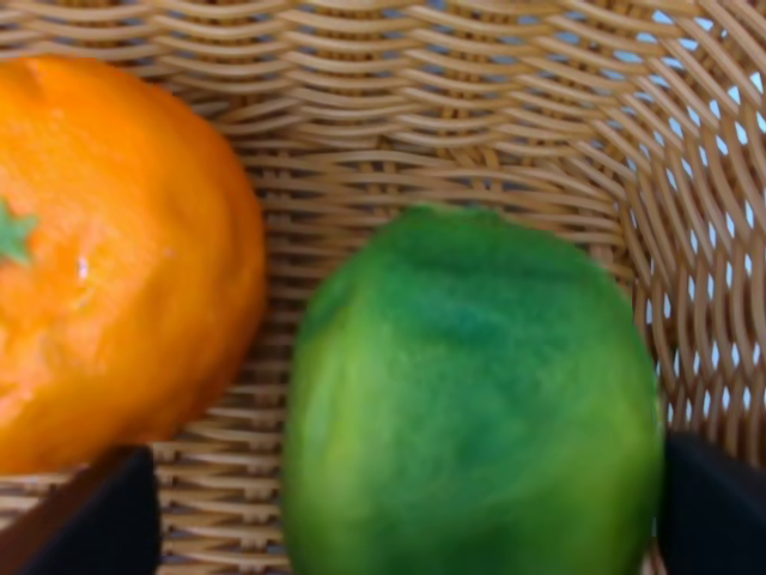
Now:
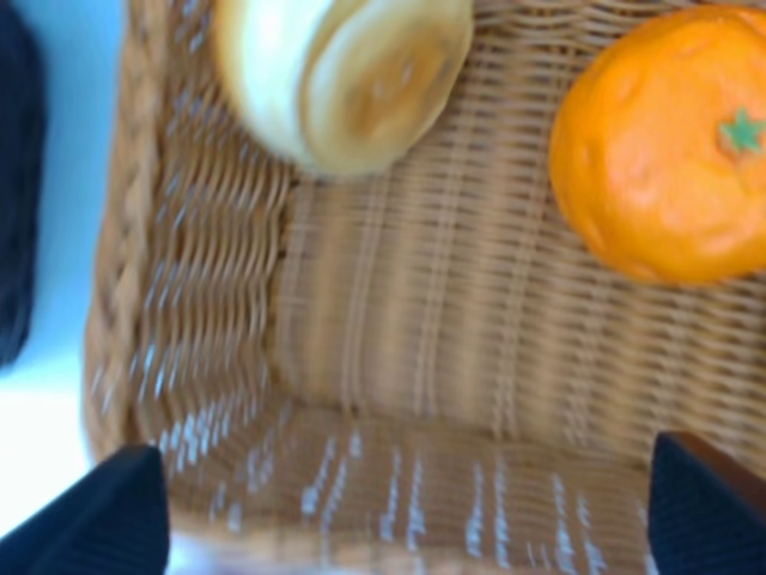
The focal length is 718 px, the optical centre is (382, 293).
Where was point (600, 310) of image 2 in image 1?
hidden
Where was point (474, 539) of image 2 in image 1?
out of view
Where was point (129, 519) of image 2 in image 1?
on the gripper
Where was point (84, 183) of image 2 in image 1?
out of view
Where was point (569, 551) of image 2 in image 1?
out of view
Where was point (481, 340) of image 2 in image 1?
out of view
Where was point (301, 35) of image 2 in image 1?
out of view
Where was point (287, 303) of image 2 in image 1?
out of view
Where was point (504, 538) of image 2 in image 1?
out of view
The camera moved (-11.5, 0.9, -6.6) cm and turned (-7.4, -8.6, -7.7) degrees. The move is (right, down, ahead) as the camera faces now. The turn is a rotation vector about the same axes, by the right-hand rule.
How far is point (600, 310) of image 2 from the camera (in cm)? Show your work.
Same point in image 1: hidden, so can't triangulate
Estimated depth ≈ 24.4 cm
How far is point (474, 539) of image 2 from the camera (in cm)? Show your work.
Same point in image 1: out of view, so can't triangulate
Estimated depth ≈ 19.5 cm
